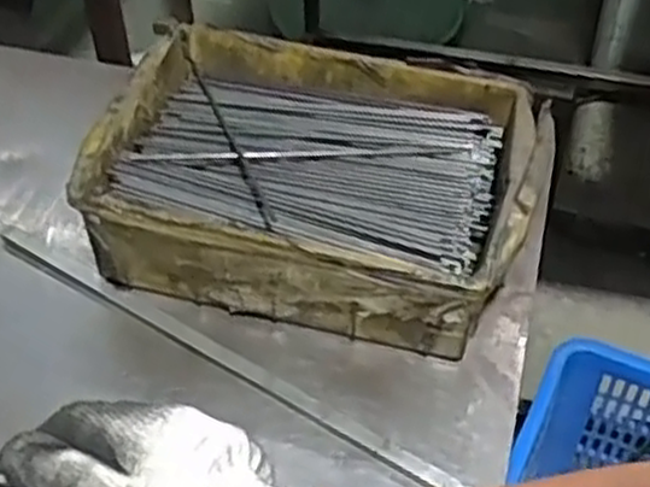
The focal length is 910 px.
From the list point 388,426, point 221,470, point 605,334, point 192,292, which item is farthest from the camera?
point 605,334

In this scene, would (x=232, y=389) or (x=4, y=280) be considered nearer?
(x=232, y=389)

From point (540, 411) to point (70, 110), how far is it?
68.1cm

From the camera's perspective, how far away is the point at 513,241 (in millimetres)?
489

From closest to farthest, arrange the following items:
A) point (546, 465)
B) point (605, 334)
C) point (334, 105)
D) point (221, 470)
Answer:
point (221, 470), point (334, 105), point (546, 465), point (605, 334)

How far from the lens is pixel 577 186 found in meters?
1.522

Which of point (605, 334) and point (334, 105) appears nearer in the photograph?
point (334, 105)

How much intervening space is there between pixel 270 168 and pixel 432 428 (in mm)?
179

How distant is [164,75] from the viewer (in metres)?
0.592

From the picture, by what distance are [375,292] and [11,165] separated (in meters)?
0.294

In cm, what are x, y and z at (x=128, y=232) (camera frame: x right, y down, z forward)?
(-10.8, -0.6, 51.1)

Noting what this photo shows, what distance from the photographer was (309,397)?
499mm

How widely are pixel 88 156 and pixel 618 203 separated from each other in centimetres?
116.4

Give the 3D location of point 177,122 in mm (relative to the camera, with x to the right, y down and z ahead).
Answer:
(-93, -76, 583)

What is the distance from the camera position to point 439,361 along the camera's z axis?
1.707ft

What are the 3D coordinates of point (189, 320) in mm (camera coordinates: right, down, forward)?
(-81, 46, 552)

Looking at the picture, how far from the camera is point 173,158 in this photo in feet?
1.821

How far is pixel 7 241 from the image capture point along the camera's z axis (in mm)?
580

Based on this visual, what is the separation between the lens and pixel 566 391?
1.069m

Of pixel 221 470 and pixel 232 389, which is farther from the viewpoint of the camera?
pixel 232 389

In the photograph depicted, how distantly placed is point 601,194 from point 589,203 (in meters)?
0.025

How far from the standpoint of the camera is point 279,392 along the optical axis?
50.3cm

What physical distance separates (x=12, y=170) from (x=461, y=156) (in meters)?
0.305
